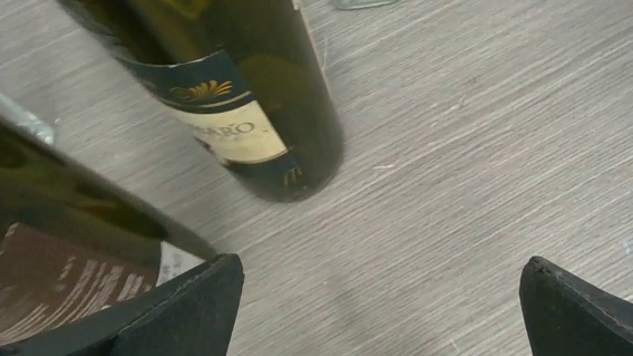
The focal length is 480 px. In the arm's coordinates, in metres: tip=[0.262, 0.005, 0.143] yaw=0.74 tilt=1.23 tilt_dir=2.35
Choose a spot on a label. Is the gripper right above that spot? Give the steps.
Label: at (200, 86)
Going straight down, the gripper lands at: (402, 320)
Offset right in the picture ≈ -0.065 m
Offset up in the picture ≈ 0.068 m
Picture right, in the arm's axes = (cos(yaw), sin(yaw)) = (cos(0.74), sin(0.74)) = (0.738, 0.674)
Picture up, in the arm's axes = (-sin(yaw), cos(yaw)) = (-0.674, 0.738)
Move = offset right * picture right + offset up * picture up = -0.065 * (0.738, 0.674) + 0.068 * (-0.674, 0.738) = (-0.094, 0.006) m
Target = tip + move = (0.262, 0.005) + (-0.094, 0.006) = (0.168, 0.011) m
Length of the move = sqrt((-0.094)^2 + 0.006^2) = 0.094 m
Lined up (within 0.02 m)? 0.094 >= 0.02, so no
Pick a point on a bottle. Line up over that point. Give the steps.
Bottle: at (184, 1)
Going straight down, the gripper lands at: (402, 320)
Offset right in the picture ≈ -0.055 m
Offset up in the picture ≈ 0.073 m
Picture right, in the arm's axes = (cos(yaw), sin(yaw)) = (cos(0.74), sin(0.74)) = (0.738, 0.674)
Picture up, in the arm's axes = (-sin(yaw), cos(yaw)) = (-0.674, 0.738)
Move = offset right * picture right + offset up * picture up = -0.055 * (0.738, 0.674) + 0.073 * (-0.674, 0.738) = (-0.090, 0.017) m
Target = tip + move = (0.262, 0.005) + (-0.090, 0.017) = (0.172, 0.022) m
Length of the move = sqrt((-0.090)^2 + 0.017^2) = 0.092 m
Lined up before the move (within 0.02 m)? 0.092 >= 0.02, so no
